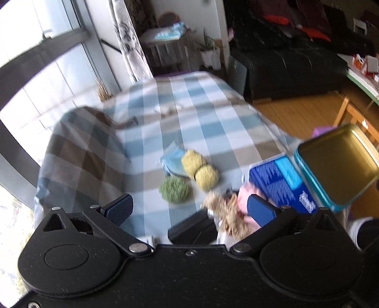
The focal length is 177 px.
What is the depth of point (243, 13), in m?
0.979
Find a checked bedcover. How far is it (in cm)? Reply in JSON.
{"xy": [204, 118], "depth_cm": 55.2}
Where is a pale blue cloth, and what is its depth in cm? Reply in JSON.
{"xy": [172, 161], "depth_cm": 42.3}
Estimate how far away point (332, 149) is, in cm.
38.4
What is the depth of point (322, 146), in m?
0.395
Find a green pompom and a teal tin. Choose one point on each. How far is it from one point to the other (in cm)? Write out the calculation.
Green pompom: at (174, 189), depth ≈ 36.4 cm
Teal tin: at (336, 166), depth ≈ 35.1 cm
Offset in the image plane ≈ 42.4 cm
Depth offset = 36.4 - 35.1 = 1.3 cm
Total distance = √(offset in the image plane² + depth offset²) = √(42.4² + 1.3²) = 42.4 cm
